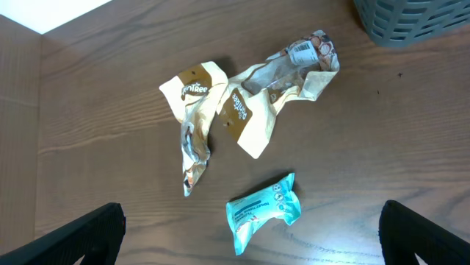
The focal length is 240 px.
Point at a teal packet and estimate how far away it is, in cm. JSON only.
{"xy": [262, 210], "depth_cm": 33.5}
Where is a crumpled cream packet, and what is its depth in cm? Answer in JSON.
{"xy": [192, 110], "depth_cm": 40.0}
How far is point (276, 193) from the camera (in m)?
0.344
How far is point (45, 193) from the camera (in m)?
0.572
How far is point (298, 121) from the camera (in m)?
0.387
